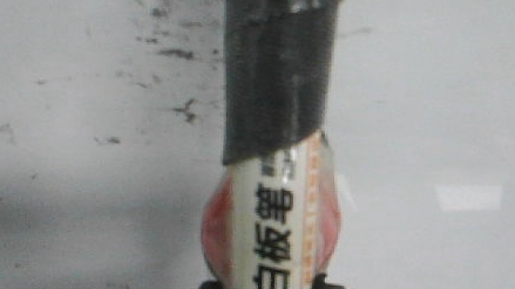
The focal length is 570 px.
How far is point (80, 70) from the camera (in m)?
0.151
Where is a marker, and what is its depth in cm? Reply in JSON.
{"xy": [270, 226], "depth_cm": 10.2}
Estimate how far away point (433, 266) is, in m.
0.202
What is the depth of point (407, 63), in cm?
15.4
